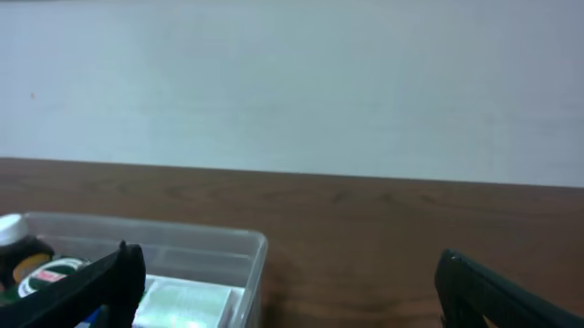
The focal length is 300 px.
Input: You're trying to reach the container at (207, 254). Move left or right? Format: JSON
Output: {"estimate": "left"}
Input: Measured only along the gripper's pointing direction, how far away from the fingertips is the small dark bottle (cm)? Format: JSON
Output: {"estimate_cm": 18.4}
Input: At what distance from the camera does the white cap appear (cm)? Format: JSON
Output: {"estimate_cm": 32.2}
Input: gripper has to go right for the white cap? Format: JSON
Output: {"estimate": false}
